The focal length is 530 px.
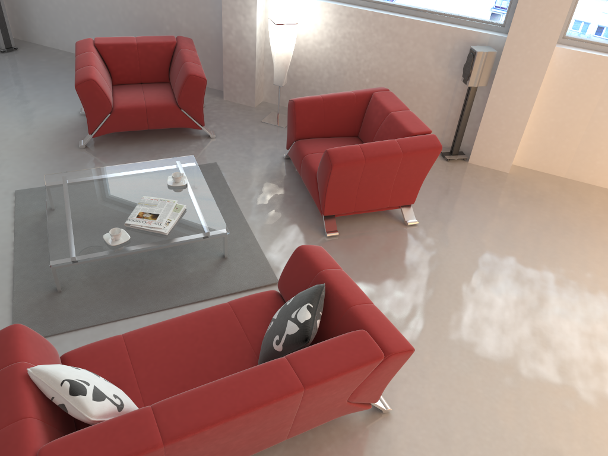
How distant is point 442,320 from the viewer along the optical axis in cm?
357

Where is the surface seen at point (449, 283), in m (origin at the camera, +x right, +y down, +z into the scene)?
(1.07, 0.41, 3.86)

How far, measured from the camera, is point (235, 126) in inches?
218

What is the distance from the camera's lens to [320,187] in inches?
161

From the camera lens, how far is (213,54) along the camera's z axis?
600cm

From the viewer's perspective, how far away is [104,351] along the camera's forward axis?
2677 mm

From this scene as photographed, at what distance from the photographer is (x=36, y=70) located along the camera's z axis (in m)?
6.27

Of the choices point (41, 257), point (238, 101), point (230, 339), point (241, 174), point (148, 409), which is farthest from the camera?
point (238, 101)

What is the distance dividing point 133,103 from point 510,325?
12.3 ft

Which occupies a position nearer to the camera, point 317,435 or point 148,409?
point 148,409

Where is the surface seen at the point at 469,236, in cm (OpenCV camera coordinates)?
(137, 7, 434)

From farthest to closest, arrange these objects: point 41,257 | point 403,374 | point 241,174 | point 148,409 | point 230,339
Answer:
point 241,174
point 41,257
point 403,374
point 230,339
point 148,409

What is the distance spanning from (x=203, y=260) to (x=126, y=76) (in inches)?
97.8

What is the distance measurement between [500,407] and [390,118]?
7.86 ft

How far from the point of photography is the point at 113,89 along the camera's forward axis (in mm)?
5172

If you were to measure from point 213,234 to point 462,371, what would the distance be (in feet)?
6.07

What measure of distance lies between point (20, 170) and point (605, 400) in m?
4.77

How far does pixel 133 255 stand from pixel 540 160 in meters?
3.94

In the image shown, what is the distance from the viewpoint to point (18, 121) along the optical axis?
5.28m

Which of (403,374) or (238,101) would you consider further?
(238,101)

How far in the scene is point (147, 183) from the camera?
13.4 feet

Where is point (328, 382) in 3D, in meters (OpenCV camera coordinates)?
(0.11, 0.66, 2.26)

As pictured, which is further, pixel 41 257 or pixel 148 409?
pixel 41 257
